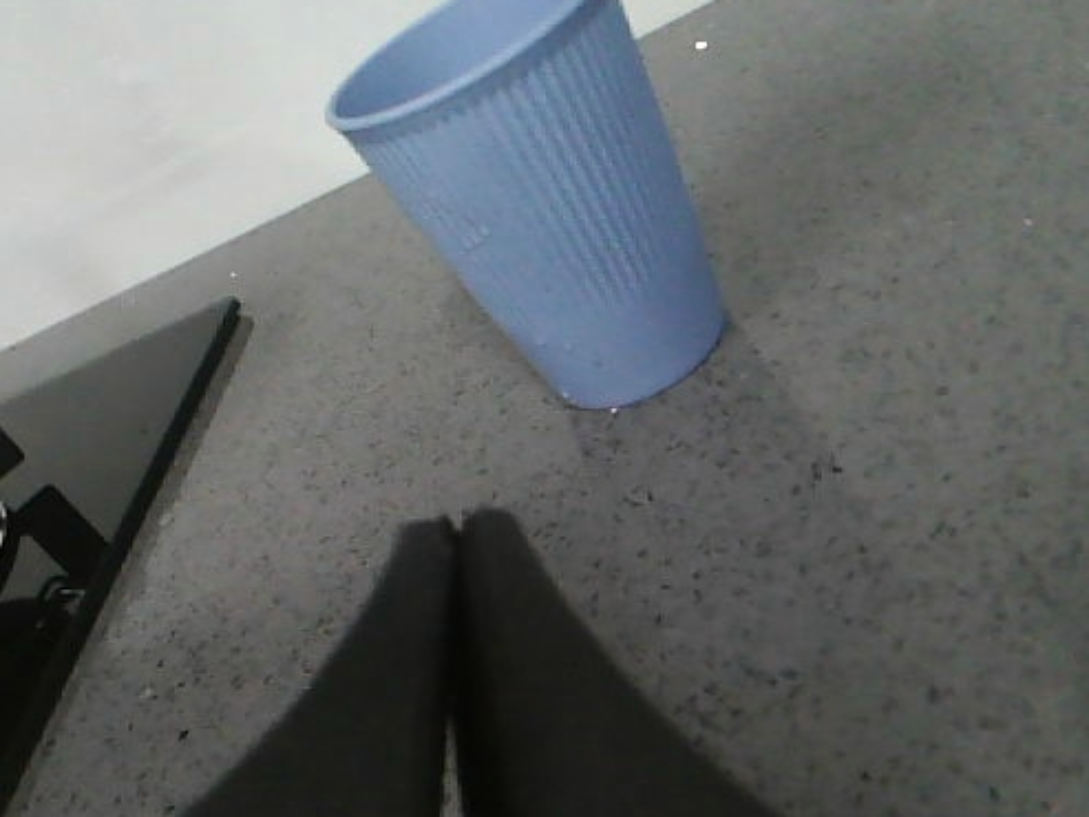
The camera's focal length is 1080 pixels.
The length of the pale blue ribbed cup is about five inches.
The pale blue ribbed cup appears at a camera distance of ten inches.
